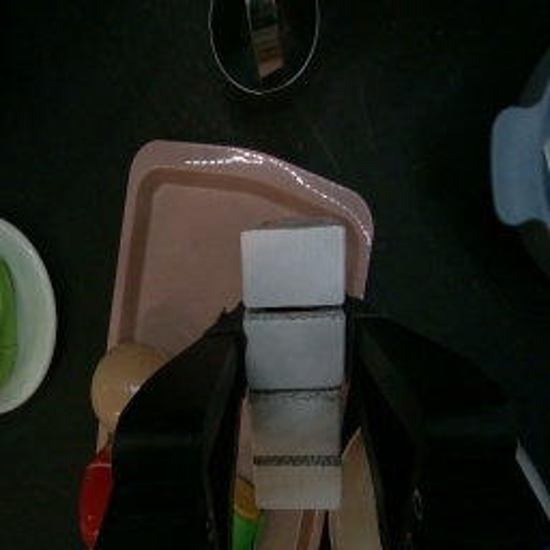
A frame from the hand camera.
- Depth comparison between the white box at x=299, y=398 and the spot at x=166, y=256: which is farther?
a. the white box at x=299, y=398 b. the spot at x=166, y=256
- b
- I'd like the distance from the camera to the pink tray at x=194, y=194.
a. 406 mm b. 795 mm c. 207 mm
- c
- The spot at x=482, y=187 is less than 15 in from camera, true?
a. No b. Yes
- b
